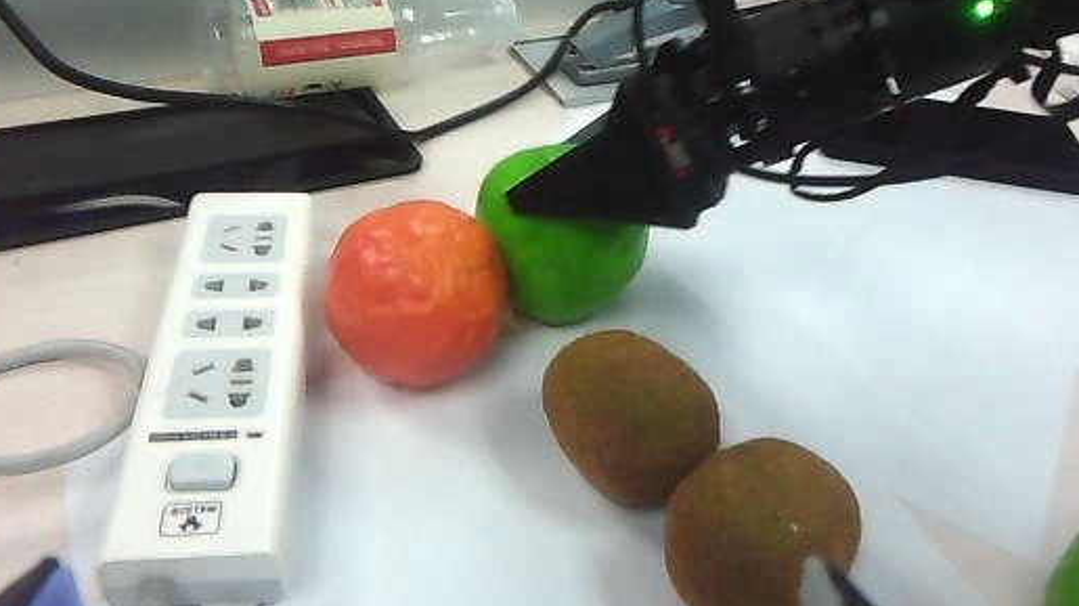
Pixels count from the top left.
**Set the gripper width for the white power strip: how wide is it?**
57 mm

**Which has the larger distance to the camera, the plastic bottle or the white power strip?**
The plastic bottle

